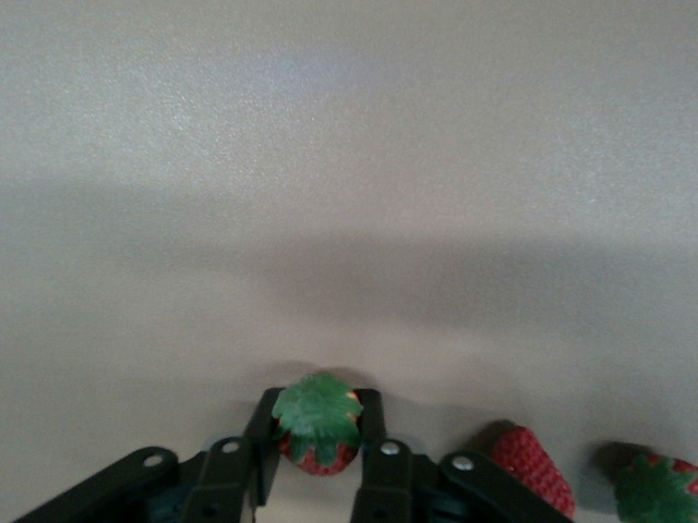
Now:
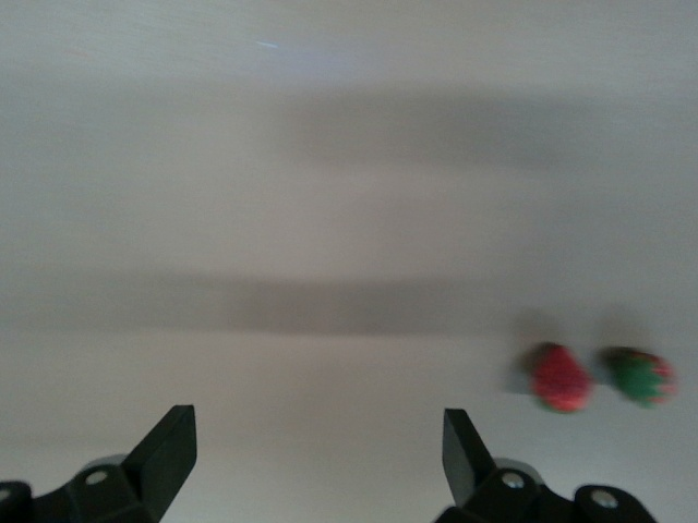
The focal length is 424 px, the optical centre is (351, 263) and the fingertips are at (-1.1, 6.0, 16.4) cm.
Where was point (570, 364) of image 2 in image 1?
[531, 449]
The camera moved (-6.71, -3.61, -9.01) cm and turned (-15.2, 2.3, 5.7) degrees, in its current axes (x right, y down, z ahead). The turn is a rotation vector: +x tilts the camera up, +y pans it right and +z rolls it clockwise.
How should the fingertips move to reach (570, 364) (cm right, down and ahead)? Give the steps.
Match in image 1: (531, 449)
Lens distortion: small
Without the rotation = (531, 449) rotated by (15.2, -2.3, -5.7) degrees = (510, 309)
Disparity in x = 510 − 570 = -60 px
Pixels from centre = 510 − 351 = 159 px
Depth = (focal length × move right − pixels from centre × move ahead) ÷ disparity = (424 × (-6.71) − 159 × (-9.01)) ÷ (-60) = (-2845.04 − (-1432.59)) ÷ (-60) = -1412.45 ÷ (-60) = 23.5 cm
Right of the camera ≈ 12.3 cm
Down from the camera ≈ 5.7 cm
From the fingertips = (right, down, depth) − fingertips = (12.3, 5.7, 23.5) − (-1.1, 6.0, 16.4) = (13.4, -0.3, 7.1) cm
Between the fingers? no
